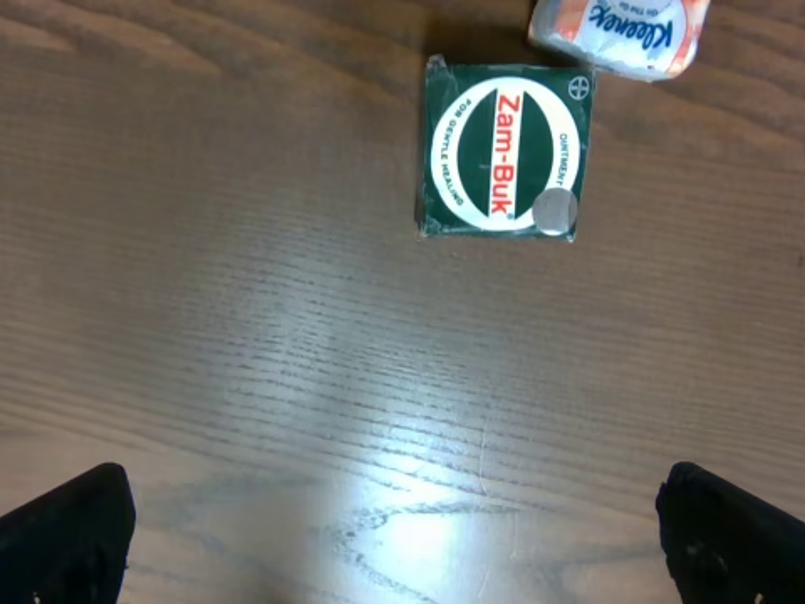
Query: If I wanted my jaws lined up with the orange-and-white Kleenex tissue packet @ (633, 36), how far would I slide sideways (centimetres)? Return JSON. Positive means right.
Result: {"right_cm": 8.4}
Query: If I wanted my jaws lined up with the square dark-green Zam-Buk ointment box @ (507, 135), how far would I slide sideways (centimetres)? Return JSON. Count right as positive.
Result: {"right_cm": 4.4}
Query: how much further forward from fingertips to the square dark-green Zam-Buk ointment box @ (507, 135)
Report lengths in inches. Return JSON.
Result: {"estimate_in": 5.4}
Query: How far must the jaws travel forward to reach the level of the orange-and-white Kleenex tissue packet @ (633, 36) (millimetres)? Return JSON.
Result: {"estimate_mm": 137}
